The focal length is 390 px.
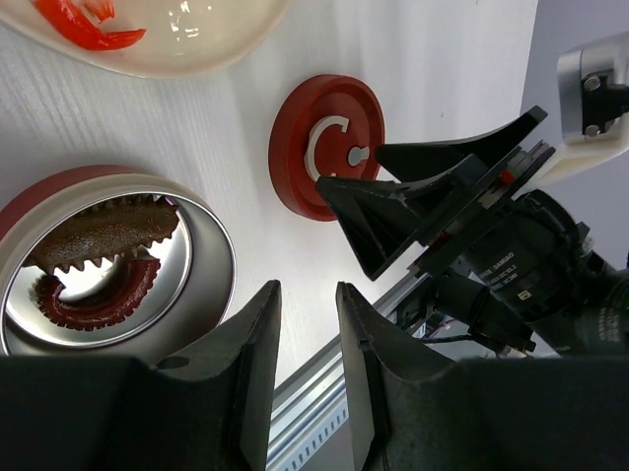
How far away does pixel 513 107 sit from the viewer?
1.884 ft

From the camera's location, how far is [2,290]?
14.5 centimetres

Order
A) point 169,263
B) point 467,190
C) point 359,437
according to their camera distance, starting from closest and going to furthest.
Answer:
point 359,437 → point 467,190 → point 169,263

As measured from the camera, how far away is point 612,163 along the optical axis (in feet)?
2.00

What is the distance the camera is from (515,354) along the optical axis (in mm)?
462

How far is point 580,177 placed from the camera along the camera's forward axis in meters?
0.65

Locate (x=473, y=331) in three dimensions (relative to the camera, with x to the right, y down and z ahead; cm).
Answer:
(21.1, 12.8, 50.6)

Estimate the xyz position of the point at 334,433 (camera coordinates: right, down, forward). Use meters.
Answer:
(0.026, 0.257, 0.494)

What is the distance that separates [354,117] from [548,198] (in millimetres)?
157

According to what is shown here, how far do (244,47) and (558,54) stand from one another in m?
0.58

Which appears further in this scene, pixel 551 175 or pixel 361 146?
pixel 361 146

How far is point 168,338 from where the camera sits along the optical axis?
0.23 m

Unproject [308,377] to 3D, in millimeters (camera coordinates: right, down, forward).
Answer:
(-7, 153, 410)

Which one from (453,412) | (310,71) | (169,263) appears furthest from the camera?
(310,71)

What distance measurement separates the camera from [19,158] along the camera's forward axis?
0.18 meters

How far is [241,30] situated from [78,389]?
237 mm

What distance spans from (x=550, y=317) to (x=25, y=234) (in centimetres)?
25.5

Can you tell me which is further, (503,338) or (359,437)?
(503,338)

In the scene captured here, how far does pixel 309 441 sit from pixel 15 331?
36.0 centimetres

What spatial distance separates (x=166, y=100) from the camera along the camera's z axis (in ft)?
0.71

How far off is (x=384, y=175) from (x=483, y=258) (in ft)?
0.61

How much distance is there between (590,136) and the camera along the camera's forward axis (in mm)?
167

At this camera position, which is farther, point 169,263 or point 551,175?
point 169,263
